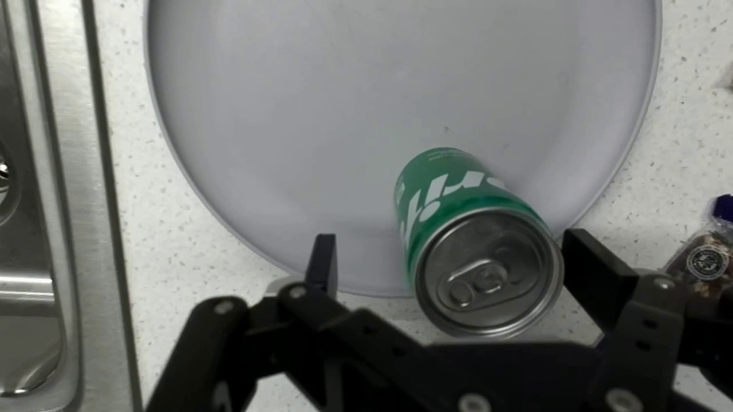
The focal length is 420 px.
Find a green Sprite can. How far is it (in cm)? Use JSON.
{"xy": [482, 250], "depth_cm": 15.8}
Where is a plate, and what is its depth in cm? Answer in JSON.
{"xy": [311, 89], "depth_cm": 23.5}
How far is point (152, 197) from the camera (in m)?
0.255
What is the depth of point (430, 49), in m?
0.230
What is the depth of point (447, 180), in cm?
18.5
